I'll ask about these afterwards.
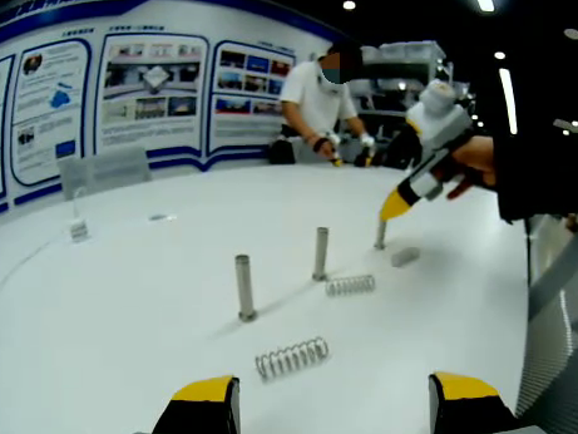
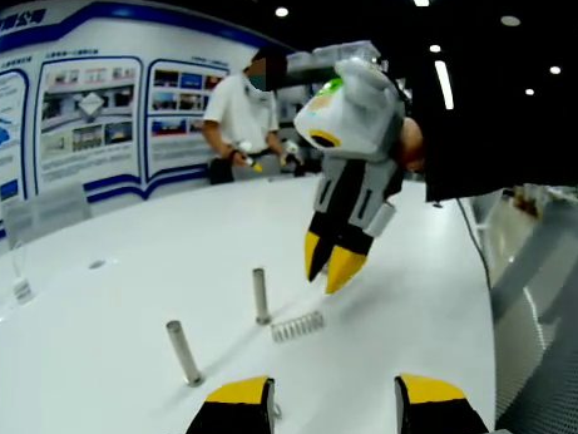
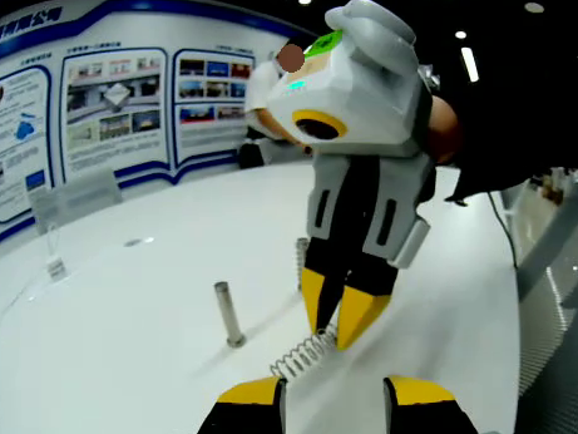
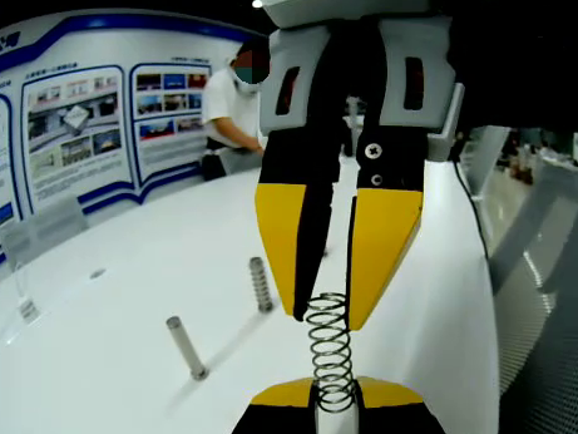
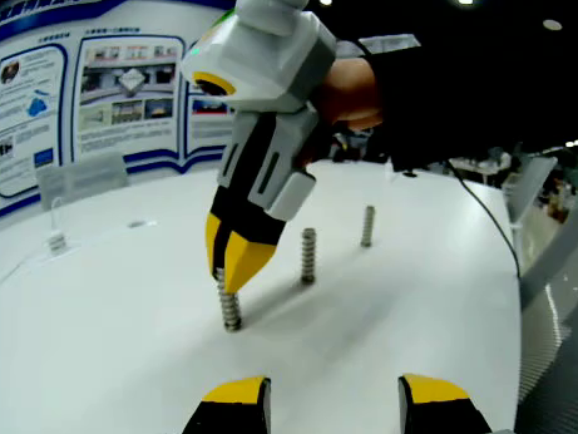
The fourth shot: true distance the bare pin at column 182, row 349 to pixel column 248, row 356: 6 cm
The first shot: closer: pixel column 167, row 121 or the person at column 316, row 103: the person at column 316, row 103
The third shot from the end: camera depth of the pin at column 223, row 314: 19 cm
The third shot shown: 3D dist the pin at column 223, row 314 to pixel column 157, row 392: 9 cm
